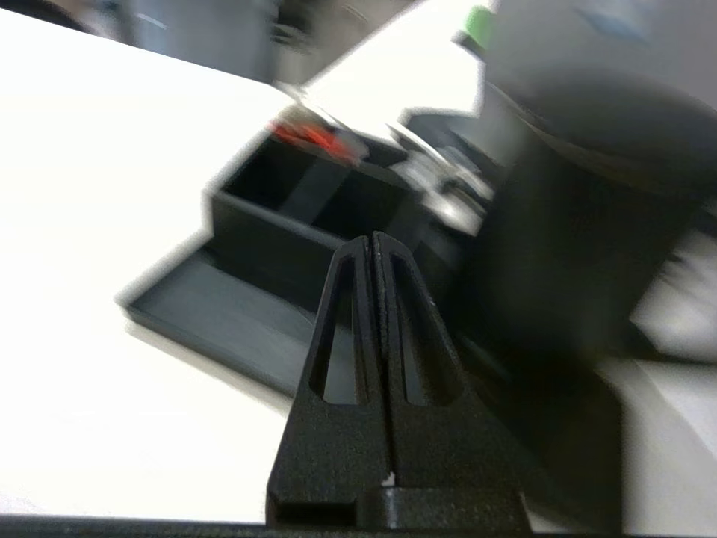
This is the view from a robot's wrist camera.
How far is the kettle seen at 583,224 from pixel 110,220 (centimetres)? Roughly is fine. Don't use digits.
thirty-seven centimetres
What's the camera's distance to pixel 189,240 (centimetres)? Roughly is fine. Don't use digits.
forty-one centimetres
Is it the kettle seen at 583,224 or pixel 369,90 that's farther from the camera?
pixel 369,90
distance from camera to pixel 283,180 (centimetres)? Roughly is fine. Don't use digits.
forty centimetres
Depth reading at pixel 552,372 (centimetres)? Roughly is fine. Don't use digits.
thirty-two centimetres
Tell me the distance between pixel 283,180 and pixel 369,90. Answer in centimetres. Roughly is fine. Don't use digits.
thirty-six centimetres
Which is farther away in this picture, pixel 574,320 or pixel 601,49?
pixel 601,49
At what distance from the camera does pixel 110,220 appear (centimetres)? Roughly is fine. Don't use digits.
forty-two centimetres
